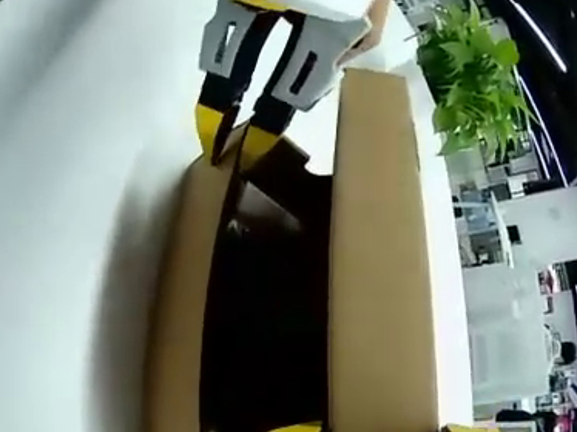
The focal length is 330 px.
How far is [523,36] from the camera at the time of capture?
401.6 cm

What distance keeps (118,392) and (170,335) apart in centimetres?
6.3

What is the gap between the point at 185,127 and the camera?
0.961 ft

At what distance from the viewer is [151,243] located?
23.9 centimetres

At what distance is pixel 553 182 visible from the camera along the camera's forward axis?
13.461 ft

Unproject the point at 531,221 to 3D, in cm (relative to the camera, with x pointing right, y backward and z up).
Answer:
(378.1, -411.9, 7.7)

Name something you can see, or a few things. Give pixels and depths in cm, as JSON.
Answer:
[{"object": "green potted plant", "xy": [472, 67], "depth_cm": 51.2}, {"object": "box wall", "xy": [175, 321], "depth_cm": 18.6}, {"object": "lid", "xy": [380, 259], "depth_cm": 13.0}]

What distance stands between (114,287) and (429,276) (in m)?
0.203

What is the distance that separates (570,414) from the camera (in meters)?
1.757

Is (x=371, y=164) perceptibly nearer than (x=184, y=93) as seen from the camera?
Yes

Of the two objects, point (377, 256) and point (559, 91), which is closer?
point (377, 256)

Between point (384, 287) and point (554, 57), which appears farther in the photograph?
point (554, 57)

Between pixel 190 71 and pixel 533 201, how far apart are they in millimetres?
5587

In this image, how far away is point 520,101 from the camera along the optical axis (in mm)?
519

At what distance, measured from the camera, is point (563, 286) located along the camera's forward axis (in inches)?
150.75

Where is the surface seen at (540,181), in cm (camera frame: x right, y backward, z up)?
(411.2, -426.3, 80.5)

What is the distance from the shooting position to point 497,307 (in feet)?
2.842

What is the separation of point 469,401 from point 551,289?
5041 mm
